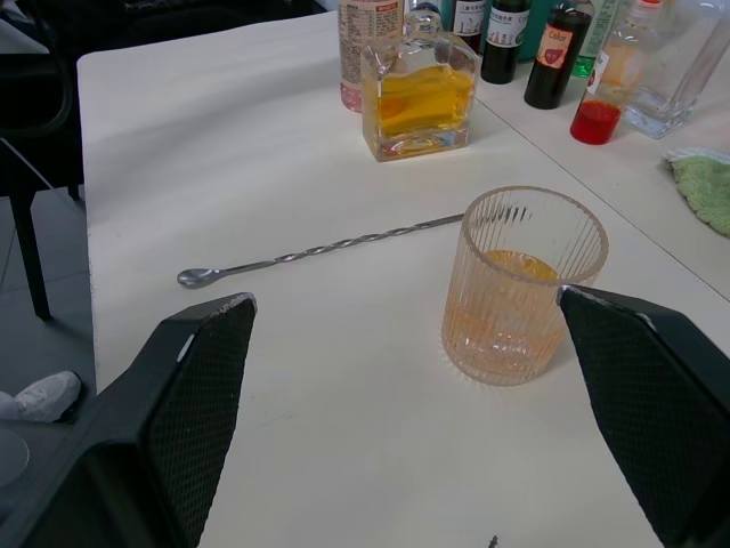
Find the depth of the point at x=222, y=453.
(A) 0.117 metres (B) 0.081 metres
B
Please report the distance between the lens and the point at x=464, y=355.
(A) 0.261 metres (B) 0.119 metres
A
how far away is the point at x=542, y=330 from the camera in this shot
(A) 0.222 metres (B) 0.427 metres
A
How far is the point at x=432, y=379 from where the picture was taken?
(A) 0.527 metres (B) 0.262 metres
B
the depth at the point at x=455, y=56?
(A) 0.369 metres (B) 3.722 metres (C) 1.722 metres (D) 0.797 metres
A
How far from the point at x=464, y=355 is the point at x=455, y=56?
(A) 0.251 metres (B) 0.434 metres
A
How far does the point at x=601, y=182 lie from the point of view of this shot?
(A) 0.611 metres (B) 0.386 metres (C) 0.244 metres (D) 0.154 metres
B
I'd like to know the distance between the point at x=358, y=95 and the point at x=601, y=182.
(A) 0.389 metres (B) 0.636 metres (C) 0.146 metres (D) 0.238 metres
D
